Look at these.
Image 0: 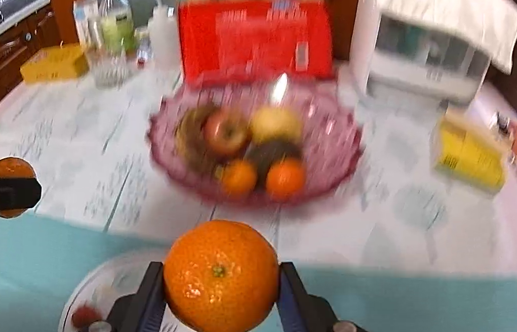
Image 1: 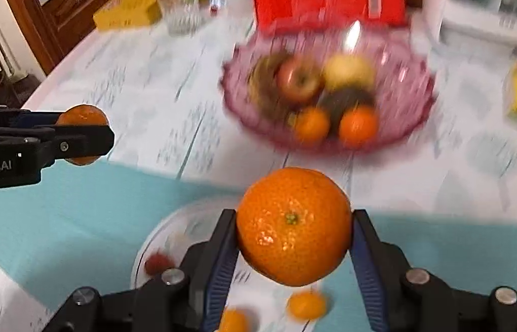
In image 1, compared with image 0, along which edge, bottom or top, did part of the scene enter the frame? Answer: bottom
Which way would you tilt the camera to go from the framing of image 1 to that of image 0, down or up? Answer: up
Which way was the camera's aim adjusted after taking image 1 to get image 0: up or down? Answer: up
